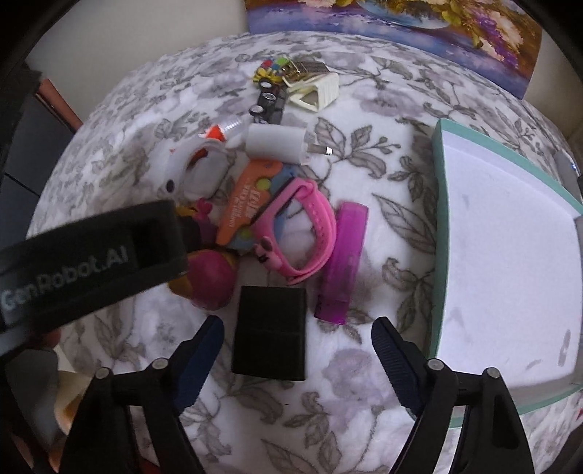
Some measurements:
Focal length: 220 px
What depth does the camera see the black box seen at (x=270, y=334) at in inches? 4.4 inches
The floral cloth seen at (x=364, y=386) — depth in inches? 4.7 inches
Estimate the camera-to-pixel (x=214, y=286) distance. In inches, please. 4.7 inches
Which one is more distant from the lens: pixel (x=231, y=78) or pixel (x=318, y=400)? pixel (x=231, y=78)
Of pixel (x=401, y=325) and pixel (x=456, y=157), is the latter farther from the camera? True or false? true
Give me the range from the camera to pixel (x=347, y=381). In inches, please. 4.8 inches
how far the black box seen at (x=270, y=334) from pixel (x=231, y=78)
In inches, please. 12.1 inches
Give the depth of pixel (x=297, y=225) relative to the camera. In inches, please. 6.1 inches
